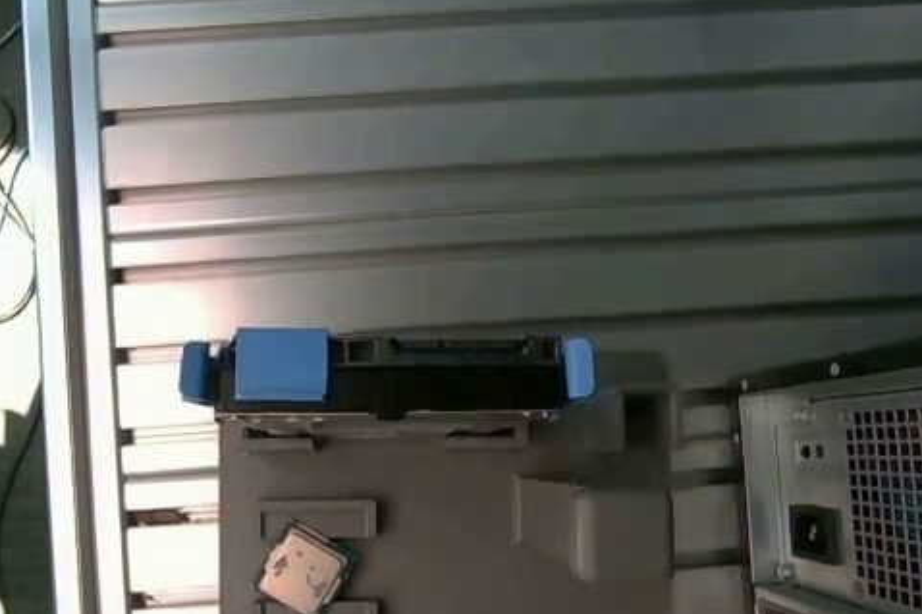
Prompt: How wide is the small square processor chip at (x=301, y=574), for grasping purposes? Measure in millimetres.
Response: 38 millimetres

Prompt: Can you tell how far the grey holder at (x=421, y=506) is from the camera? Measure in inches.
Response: 14.4 inches

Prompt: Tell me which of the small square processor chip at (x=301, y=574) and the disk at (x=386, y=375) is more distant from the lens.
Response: The small square processor chip

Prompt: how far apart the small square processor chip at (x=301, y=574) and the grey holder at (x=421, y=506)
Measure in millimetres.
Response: 65 millimetres

